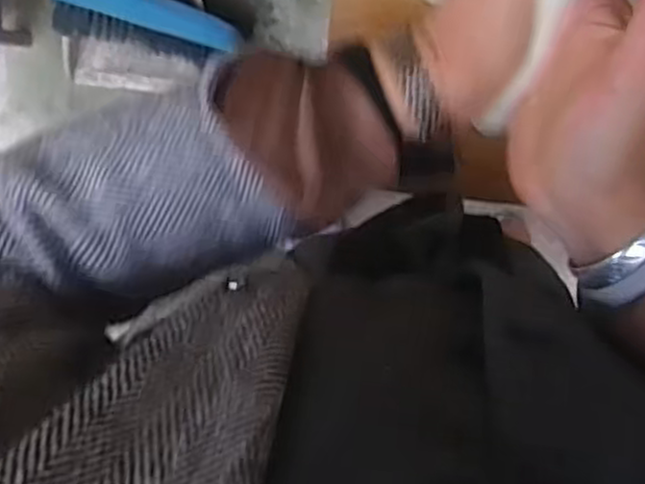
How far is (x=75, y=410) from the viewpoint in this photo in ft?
0.75

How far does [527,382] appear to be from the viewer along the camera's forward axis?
0.899 feet

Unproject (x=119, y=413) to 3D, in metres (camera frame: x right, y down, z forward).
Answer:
(-0.055, 0.047, 0.228)

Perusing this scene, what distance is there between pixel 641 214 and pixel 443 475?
149mm

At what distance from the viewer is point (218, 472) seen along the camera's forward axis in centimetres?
20.8

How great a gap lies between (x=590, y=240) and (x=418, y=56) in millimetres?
109

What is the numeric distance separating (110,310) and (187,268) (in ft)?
0.11

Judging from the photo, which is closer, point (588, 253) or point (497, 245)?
point (588, 253)

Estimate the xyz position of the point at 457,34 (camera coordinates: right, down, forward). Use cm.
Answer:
(5.8, -9.0, 32.0)

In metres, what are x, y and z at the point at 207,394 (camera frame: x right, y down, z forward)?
(-0.032, 0.044, 0.234)

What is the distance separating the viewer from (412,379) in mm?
261

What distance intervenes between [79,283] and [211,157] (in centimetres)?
7.1

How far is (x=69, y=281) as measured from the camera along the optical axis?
319mm

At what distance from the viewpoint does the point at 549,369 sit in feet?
0.93

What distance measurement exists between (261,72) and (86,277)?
10.8 cm

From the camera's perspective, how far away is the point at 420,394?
25.6cm

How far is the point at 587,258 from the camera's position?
32.2 centimetres

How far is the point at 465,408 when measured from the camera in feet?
0.84

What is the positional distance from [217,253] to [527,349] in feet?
0.46
